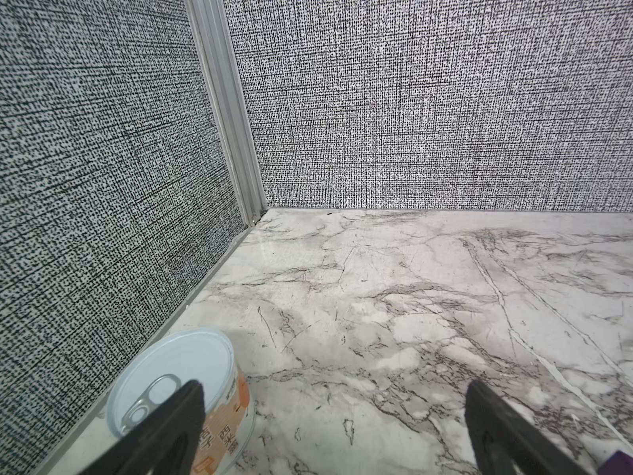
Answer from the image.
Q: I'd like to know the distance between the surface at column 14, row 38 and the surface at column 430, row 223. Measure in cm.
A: About 46.7cm apart.
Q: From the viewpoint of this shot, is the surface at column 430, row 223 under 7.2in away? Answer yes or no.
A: no
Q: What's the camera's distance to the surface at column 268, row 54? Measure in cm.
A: About 43.8cm from the camera.
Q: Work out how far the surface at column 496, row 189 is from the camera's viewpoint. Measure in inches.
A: Close to 17.2in.
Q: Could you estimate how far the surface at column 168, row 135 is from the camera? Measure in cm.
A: 37.4cm.
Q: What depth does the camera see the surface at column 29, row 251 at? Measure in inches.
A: Its depth is about 9.4in.
